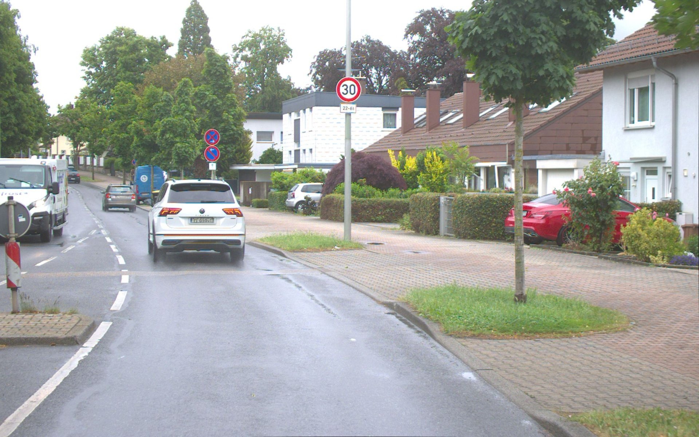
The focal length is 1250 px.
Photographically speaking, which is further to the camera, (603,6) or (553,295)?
(553,295)

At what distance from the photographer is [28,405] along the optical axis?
8.82 meters

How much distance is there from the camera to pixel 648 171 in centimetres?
3552

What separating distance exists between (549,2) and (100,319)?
6309 mm

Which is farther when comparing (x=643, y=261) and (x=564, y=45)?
(x=643, y=261)

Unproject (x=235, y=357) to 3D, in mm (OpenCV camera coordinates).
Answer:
(-1034, 1315, 11550)

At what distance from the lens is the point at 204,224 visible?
78.2 feet

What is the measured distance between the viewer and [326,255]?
25.8 metres

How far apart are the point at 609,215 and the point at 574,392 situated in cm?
1792

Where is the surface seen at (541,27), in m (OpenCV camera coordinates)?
(2.29, -2.17, 14.67)

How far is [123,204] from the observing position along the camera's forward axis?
65.9 meters

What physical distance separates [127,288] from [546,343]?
25.3 ft

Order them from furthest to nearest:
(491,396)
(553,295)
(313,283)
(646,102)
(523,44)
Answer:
(646,102) → (313,283) → (553,295) → (523,44) → (491,396)

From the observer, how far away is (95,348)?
11.9 m

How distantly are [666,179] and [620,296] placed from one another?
1876 centimetres

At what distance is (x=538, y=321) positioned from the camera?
43.4 feet

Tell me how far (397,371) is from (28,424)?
361cm

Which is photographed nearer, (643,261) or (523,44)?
(523,44)

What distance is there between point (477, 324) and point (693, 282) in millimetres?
7230

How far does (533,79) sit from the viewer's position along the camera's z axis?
1468 cm

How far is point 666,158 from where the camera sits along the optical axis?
3412 centimetres

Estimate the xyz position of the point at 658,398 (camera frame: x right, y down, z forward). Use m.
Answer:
(2.41, 1.42, 9.64)

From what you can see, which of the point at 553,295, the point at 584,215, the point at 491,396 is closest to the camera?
the point at 491,396
